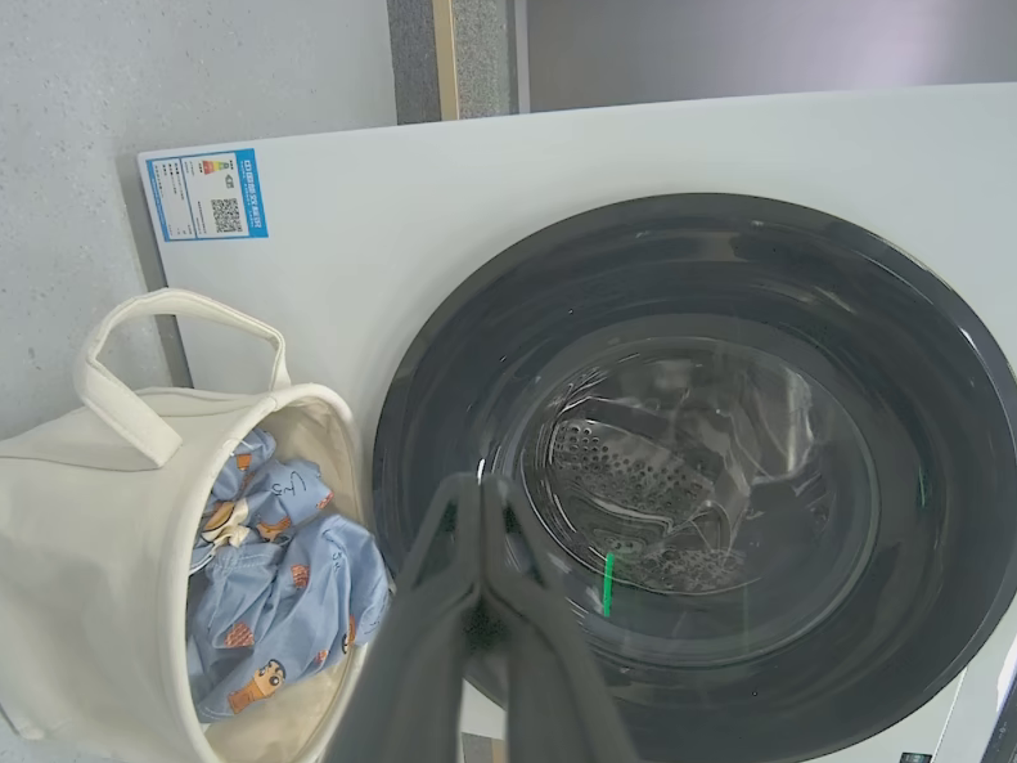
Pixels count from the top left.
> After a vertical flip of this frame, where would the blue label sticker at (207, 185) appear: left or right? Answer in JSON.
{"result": "left"}
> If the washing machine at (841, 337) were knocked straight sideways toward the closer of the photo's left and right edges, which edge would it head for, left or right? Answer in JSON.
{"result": "right"}
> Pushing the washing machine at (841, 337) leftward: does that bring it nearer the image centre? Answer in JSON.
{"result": "yes"}
